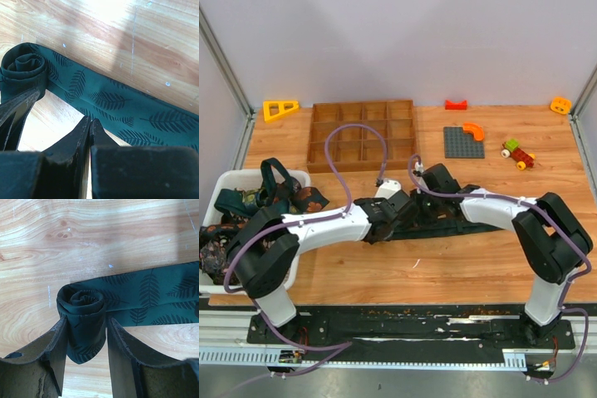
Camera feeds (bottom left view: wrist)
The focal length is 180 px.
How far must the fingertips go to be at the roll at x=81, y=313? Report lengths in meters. 0.015 m.
